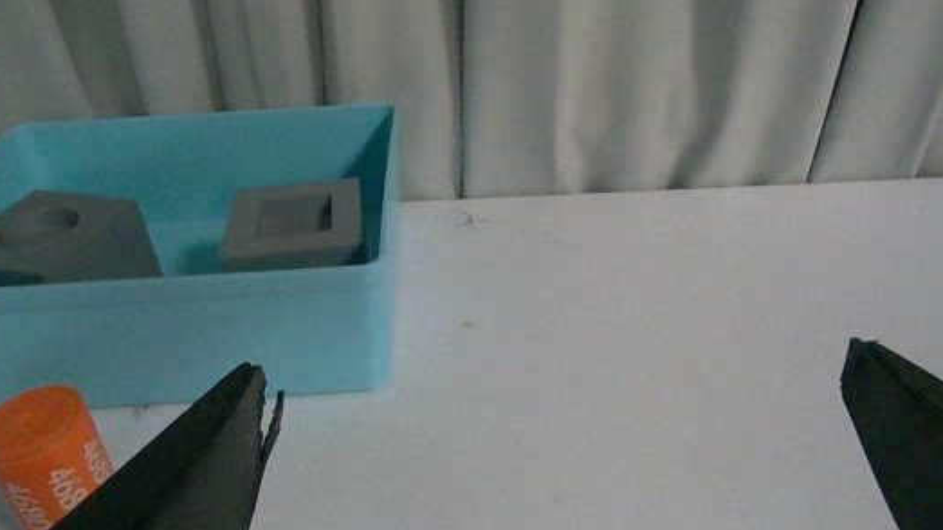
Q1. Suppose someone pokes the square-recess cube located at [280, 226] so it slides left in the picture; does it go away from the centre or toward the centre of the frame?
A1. away from the centre

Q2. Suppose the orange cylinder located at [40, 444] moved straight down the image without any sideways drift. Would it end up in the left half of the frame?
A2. yes

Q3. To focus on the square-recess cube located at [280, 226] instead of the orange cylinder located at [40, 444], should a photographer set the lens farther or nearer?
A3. farther

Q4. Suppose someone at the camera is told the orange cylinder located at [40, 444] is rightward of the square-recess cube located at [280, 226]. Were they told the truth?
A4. no

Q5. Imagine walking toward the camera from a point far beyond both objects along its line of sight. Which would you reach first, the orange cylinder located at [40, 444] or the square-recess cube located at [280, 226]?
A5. the square-recess cube

